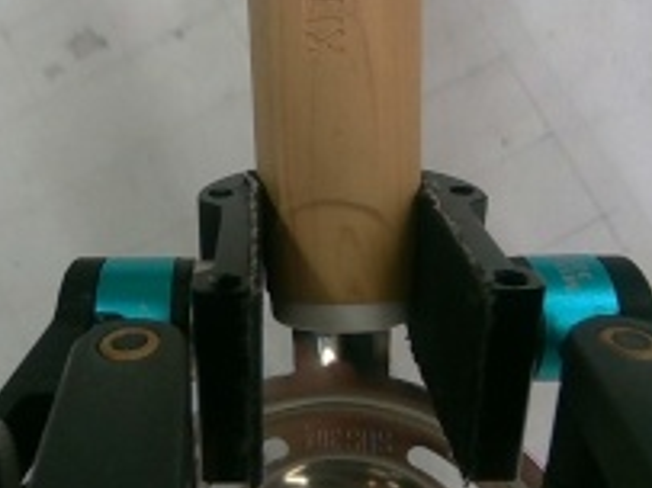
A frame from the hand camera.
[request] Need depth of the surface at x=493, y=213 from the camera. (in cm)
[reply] ~14.6 cm
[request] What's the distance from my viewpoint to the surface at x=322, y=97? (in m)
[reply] ~0.090 m
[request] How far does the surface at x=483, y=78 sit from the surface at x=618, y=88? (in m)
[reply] ~0.027 m
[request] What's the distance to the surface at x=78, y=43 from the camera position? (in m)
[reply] ~0.149 m
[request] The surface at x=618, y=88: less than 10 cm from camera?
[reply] nope
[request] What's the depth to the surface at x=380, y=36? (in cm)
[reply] ~8.7 cm
